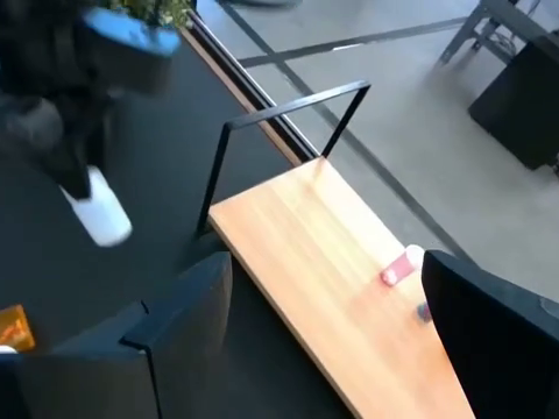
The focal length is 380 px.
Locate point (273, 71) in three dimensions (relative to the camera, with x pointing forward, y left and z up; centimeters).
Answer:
(212.1, 3.3, 77.2)

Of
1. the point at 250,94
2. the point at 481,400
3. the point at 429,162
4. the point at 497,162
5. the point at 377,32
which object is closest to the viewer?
the point at 481,400

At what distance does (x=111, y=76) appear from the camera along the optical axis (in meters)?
0.255

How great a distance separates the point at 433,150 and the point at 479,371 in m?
2.308

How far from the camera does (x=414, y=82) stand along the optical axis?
8.341 ft

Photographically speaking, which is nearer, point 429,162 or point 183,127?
point 183,127

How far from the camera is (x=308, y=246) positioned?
452 mm

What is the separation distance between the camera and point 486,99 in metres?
2.411

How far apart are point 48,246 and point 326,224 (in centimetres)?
31.0

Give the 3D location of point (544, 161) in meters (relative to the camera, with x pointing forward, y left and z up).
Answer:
(2.300, -1.686, 0.307)

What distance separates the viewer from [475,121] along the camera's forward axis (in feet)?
8.264

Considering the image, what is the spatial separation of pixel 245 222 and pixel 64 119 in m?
0.237

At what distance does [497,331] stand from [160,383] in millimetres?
63

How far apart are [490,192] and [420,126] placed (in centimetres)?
56.8

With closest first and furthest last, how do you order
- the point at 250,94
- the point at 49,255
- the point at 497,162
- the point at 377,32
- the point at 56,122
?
the point at 56,122 → the point at 49,255 → the point at 250,94 → the point at 497,162 → the point at 377,32

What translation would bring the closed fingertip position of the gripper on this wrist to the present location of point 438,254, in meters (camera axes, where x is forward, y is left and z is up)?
(-0.010, -0.025, 0.006)

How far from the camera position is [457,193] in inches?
79.87

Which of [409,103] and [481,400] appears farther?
[409,103]

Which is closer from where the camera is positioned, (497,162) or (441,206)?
(441,206)

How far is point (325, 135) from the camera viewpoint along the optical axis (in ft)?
6.402

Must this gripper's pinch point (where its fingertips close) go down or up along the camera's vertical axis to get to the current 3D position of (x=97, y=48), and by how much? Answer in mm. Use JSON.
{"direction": "up", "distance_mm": 119}

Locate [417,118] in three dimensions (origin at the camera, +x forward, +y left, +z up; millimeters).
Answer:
(2326, -867, 573)

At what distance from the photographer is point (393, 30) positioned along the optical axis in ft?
9.458

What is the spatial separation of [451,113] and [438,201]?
86.8 cm

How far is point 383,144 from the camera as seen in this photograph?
81.52 inches

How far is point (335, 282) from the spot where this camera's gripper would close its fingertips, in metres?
0.337

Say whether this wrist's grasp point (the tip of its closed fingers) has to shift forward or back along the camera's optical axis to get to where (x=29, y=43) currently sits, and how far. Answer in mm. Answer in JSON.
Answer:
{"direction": "forward", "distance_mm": 122}
